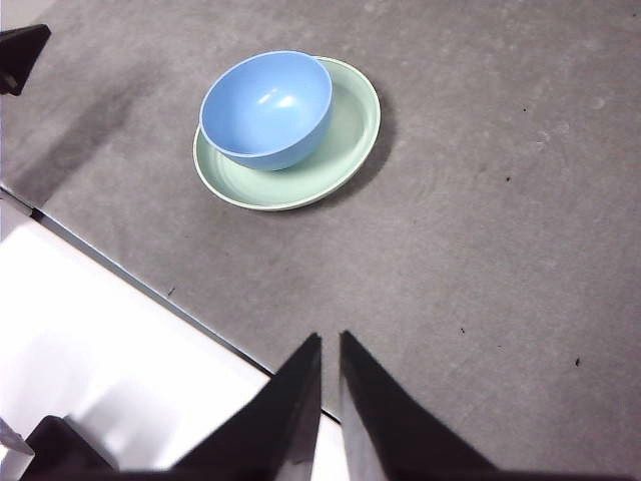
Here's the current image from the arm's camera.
Of the two, point 214,339 and point 217,436, the farther is point 214,339.
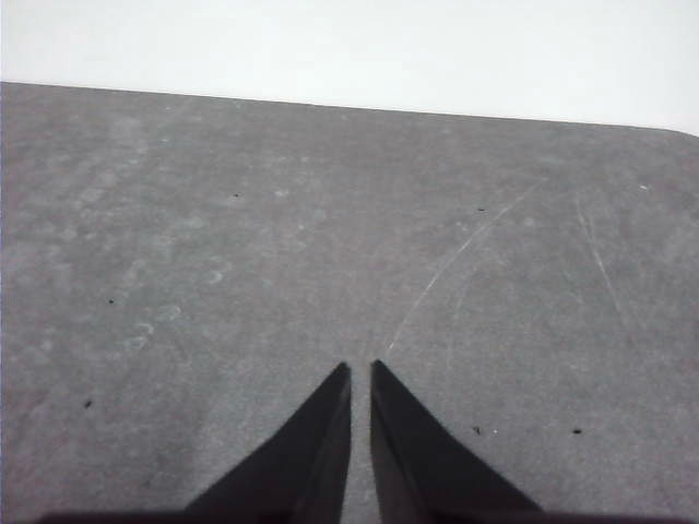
Of the two, point 281,261 and point 512,465, the farther is point 281,261.
